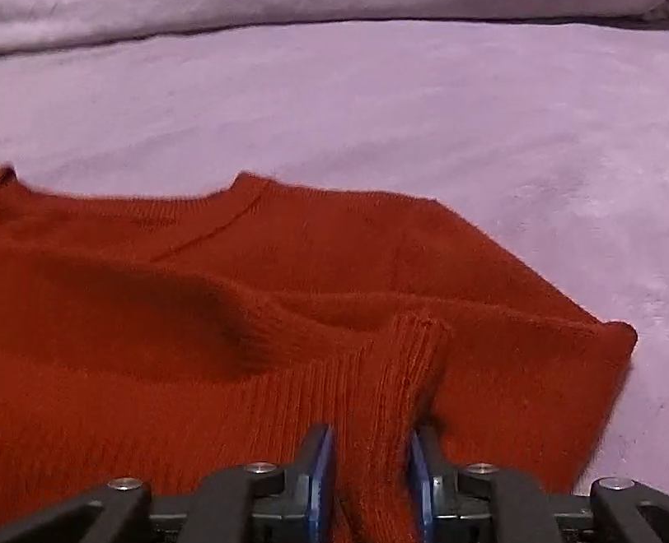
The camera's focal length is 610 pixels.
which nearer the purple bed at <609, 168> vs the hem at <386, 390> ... hem
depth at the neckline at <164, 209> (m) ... 0.307
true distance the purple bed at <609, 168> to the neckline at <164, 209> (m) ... 0.241
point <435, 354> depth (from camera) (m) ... 0.152
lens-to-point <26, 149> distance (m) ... 0.419
